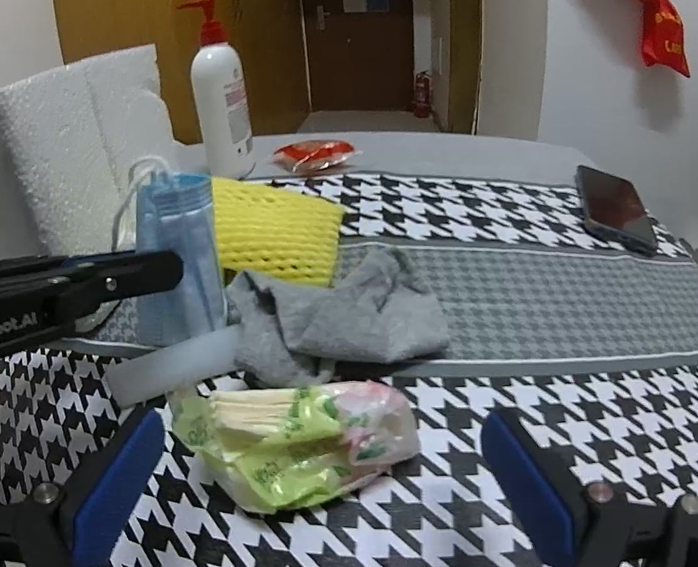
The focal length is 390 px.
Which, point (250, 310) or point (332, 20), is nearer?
point (250, 310)

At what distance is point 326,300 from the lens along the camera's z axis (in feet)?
0.571

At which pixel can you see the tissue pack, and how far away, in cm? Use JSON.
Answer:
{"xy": [296, 447], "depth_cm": 11.9}

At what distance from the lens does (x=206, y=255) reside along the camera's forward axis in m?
0.169

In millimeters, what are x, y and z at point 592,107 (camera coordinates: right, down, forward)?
(848, -611, 1020)

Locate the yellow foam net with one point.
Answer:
(275, 238)

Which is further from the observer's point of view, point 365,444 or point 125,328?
point 125,328

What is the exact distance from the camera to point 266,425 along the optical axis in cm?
11.8

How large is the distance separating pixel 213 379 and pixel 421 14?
149.60 inches

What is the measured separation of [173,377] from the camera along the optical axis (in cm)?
17.2

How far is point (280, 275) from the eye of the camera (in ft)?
0.668

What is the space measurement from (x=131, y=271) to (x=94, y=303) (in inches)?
1.00

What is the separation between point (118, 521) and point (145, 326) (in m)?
0.138

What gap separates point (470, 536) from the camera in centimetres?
11.6

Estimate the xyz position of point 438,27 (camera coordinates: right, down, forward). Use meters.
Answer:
(0.774, -2.110, 2.591)

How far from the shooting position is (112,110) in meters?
0.208

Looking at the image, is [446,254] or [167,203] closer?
[167,203]

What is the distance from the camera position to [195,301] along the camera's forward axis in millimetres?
175

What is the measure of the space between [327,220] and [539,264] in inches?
5.92
